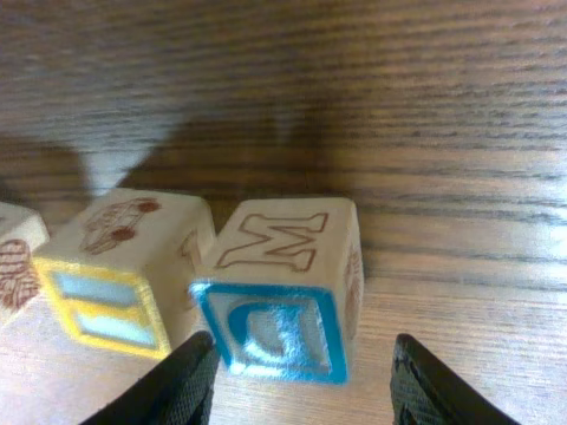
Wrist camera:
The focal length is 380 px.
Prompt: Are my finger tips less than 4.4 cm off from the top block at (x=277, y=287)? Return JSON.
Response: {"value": true}

